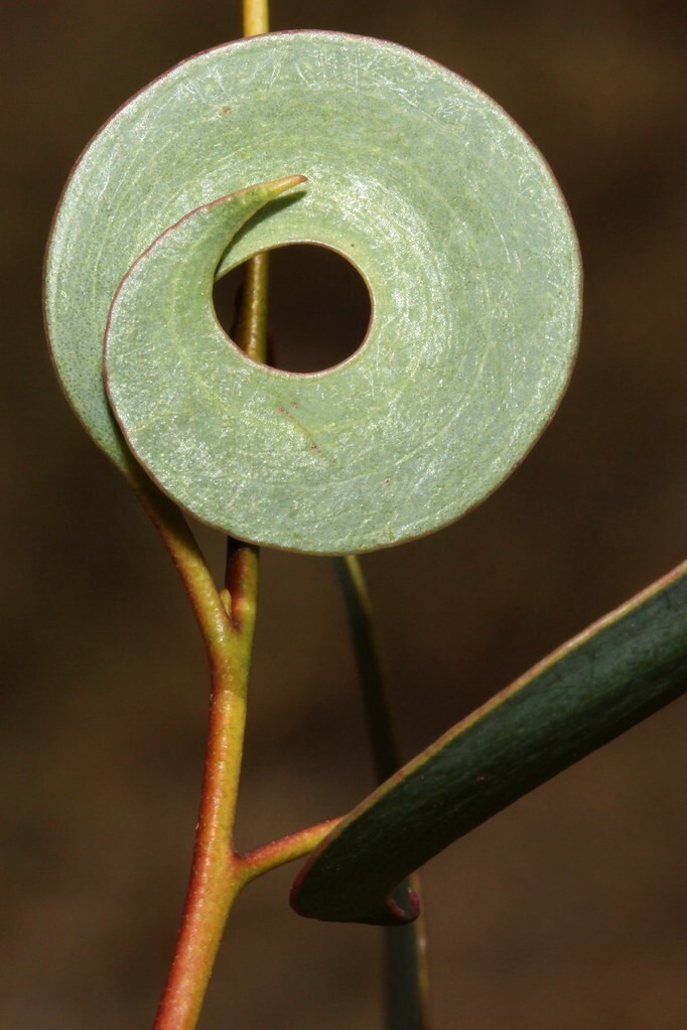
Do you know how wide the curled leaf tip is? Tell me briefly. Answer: About 4.2 centimetres, judging by the image.
